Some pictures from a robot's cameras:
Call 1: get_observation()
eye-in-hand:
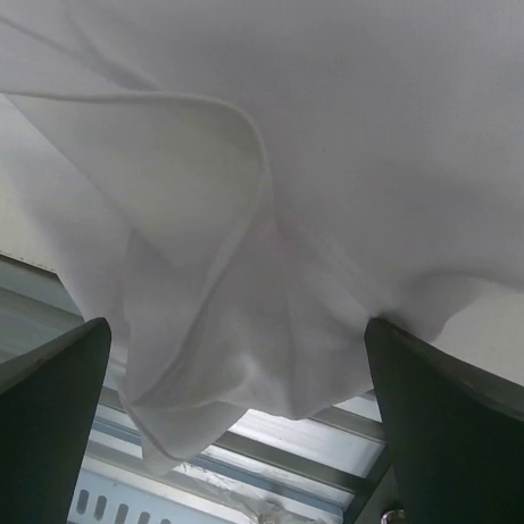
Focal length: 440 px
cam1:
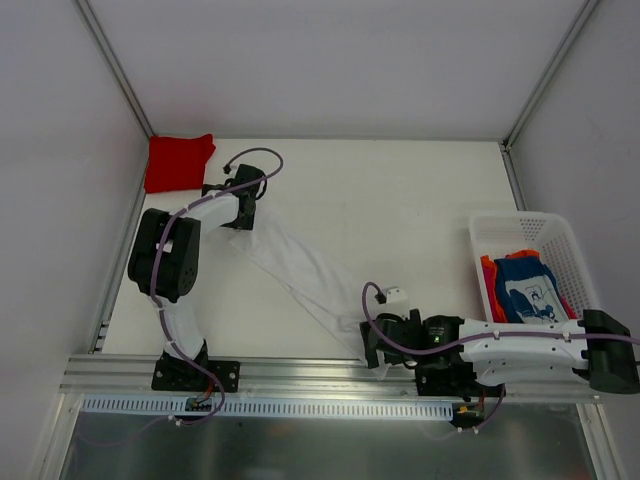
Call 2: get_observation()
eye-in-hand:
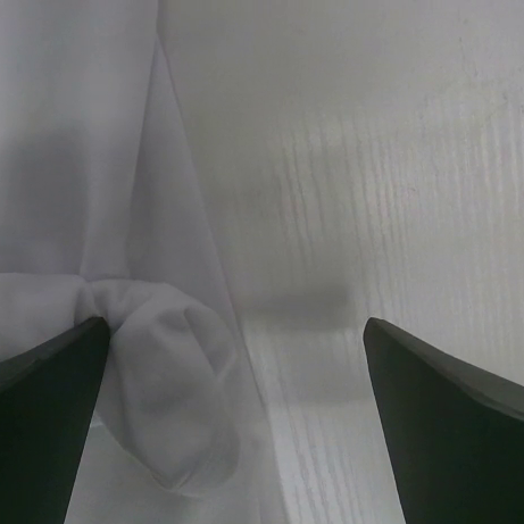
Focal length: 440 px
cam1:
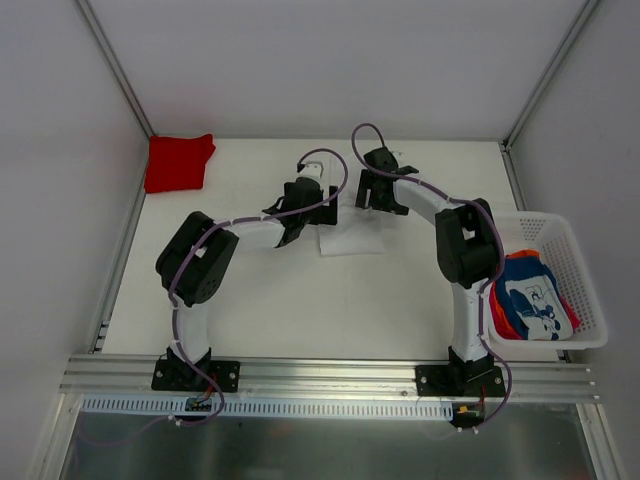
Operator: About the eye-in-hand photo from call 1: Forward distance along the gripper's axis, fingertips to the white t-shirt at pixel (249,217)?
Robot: Around 2.8 centimetres.
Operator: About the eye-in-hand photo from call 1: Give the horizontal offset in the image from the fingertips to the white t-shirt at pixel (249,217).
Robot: Right by 0.5 centimetres.
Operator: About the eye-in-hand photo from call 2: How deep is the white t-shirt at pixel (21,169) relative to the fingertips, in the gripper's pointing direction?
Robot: Around 5.0 centimetres.
